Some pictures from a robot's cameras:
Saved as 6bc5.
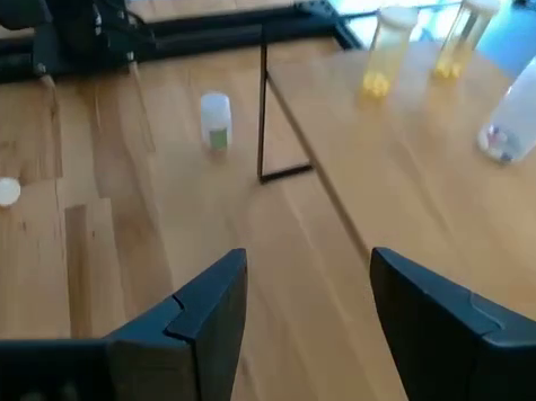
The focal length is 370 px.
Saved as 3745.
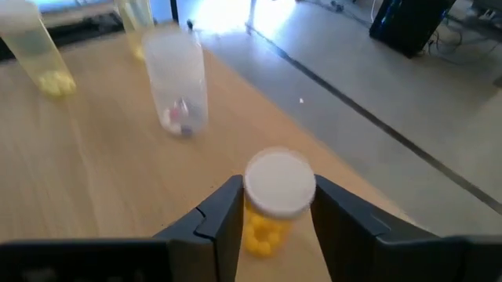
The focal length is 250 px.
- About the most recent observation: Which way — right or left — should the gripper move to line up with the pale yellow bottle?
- left
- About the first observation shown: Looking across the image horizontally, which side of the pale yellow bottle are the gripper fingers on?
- left
